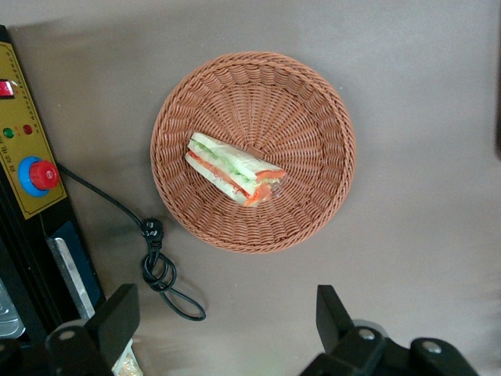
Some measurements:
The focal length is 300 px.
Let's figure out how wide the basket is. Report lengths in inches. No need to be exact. around 12 inches
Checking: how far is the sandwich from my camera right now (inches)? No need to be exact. around 15 inches
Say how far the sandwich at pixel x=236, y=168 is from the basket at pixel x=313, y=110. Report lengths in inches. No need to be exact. around 6 inches
